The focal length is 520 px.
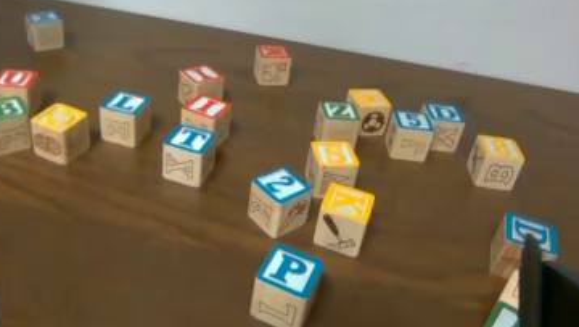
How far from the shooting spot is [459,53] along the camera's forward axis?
0.598 m

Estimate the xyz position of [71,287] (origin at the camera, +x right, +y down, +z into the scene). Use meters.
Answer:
(-0.123, 0.070, 0.291)

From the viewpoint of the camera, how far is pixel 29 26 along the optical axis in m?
0.493

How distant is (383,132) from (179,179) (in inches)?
7.39

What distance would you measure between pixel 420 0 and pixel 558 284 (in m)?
0.528

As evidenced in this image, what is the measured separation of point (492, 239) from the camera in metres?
0.364

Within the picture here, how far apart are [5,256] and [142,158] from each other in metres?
0.123

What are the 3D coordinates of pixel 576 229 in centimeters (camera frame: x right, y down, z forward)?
(20.9, 4.7, 39.8)

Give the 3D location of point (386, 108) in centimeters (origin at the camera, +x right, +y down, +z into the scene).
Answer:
(8.2, -4.7, 45.1)

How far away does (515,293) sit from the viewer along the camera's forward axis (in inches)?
12.05

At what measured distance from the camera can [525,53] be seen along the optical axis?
589 millimetres

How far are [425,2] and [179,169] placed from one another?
354 millimetres

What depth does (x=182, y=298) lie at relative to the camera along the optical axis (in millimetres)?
296

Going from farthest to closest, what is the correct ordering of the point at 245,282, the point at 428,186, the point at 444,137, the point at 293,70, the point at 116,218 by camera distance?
the point at 293,70 > the point at 444,137 > the point at 428,186 > the point at 116,218 > the point at 245,282

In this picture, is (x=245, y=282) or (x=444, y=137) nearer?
(x=245, y=282)

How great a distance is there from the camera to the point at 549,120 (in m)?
0.535

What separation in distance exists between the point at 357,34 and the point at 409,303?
0.364 m

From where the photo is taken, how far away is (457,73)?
599 millimetres

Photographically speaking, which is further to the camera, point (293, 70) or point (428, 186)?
point (293, 70)

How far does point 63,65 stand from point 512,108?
0.454m

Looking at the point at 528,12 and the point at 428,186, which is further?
the point at 528,12

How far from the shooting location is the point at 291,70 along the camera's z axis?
55.0 centimetres

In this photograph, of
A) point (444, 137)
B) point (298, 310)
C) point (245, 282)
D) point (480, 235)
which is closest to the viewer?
point (298, 310)
